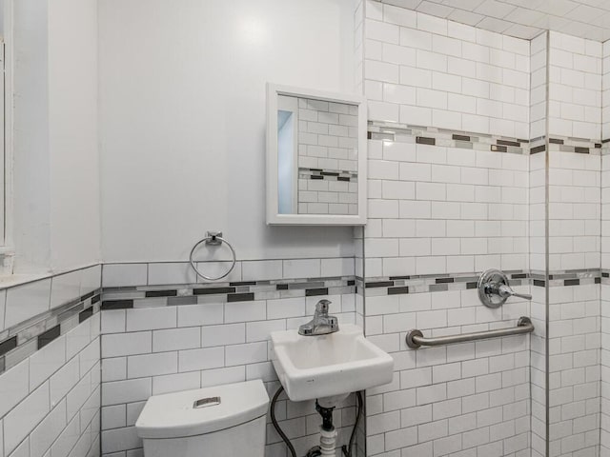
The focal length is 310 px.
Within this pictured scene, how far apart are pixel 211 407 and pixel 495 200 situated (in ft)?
5.32

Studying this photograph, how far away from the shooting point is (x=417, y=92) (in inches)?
58.8

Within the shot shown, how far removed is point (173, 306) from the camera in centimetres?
127

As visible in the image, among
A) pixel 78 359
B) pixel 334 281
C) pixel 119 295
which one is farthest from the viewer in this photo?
pixel 334 281

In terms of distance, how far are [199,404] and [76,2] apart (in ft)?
4.74

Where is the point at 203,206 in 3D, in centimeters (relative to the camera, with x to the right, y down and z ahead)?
(-42, -9, 131)

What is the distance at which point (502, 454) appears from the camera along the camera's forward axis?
1.62 m

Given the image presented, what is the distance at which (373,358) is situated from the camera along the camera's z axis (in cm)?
119

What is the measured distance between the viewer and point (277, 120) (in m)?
1.29

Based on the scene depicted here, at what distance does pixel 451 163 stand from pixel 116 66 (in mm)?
1526

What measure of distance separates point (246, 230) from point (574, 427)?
199 centimetres

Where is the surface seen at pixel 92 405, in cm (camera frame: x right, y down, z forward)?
(-76, 63, 112)

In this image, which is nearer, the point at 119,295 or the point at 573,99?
the point at 119,295

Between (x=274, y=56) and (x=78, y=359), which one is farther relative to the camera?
(x=274, y=56)

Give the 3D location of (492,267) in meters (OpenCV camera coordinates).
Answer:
(0.97, 0.20, 1.62)

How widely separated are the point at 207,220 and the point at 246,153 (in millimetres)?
334

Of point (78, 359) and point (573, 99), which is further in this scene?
point (573, 99)

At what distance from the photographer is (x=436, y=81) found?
4.99 ft

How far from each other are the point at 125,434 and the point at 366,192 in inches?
54.3

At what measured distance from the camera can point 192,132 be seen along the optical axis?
1302mm

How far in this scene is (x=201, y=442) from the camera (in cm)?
104

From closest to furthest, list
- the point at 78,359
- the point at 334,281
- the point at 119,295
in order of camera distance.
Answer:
the point at 78,359
the point at 119,295
the point at 334,281

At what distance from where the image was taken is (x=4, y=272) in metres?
0.80
